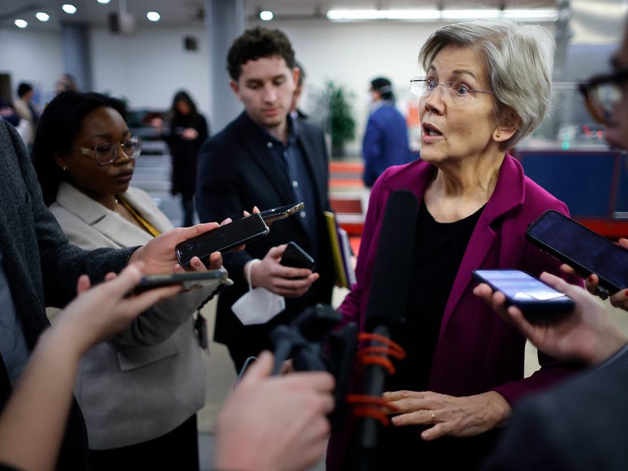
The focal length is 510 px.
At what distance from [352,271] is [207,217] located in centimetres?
67

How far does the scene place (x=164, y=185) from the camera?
9934 millimetres

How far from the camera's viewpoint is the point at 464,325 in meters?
1.25

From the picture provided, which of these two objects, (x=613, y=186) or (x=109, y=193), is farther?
(x=613, y=186)

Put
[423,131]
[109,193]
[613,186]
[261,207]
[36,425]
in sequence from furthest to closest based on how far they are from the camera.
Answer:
[613,186], [261,207], [109,193], [423,131], [36,425]

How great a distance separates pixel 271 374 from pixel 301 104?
13.6 meters

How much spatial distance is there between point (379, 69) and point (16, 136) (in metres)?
13.8

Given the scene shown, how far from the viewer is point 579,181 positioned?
6.01m

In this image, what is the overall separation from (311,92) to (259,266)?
12.6 m

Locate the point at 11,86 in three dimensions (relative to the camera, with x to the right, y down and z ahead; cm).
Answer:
(-857, -423, 1454)

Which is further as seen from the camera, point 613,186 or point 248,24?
point 248,24

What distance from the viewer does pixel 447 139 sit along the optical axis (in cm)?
135

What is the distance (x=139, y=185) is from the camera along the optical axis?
9.98 metres

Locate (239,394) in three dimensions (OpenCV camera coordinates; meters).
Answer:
(-0.09, 0.19, 0.62)

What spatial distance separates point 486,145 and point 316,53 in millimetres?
13737

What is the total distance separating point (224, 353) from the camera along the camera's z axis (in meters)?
3.69

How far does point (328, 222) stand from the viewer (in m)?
2.14

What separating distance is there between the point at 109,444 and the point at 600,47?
7.82 m

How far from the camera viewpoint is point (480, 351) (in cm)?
125

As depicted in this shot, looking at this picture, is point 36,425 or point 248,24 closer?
point 36,425

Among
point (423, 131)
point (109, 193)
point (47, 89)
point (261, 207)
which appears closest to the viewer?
point (423, 131)

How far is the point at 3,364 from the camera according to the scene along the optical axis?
109 centimetres

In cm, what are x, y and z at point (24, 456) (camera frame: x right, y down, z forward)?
(-39, 29, 68)
